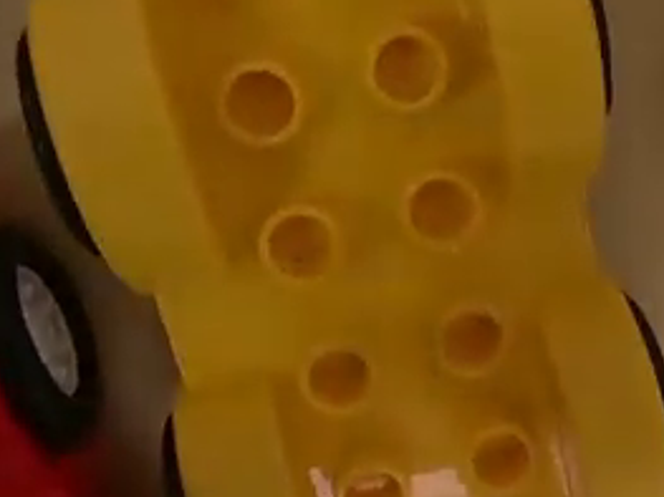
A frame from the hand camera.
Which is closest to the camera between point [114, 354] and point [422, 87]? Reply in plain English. Comparing how far point [114, 354] and point [422, 87] are from the camera, the nearer is point [422, 87].
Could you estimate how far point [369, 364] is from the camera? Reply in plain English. The distance from the camera to point [369, 364] is 11.6cm.
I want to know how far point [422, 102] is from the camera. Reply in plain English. The distance between the lens and point [422, 102] is 10.9cm.
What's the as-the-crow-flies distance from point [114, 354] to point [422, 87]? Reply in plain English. The 3D distance between point [114, 354] and point [422, 87] comes to 5.9cm.
